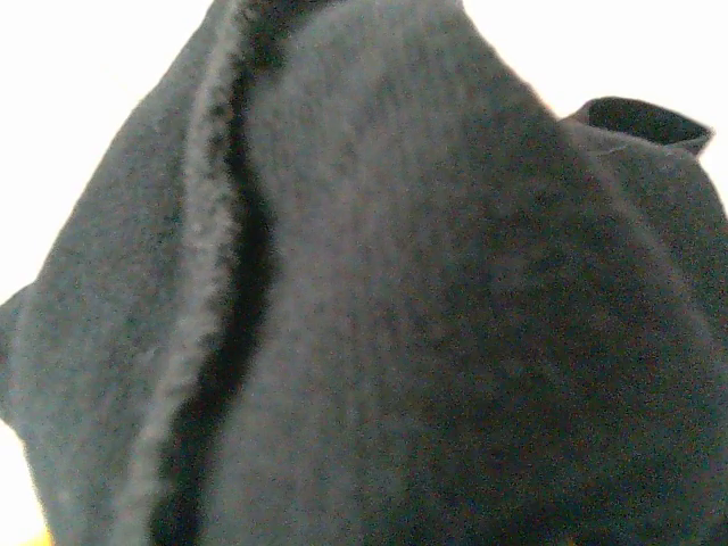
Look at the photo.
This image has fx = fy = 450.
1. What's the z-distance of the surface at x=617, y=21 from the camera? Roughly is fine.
~335 mm
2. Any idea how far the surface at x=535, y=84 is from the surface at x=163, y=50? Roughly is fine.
~456 mm
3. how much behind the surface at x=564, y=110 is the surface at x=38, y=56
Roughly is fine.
~155 mm
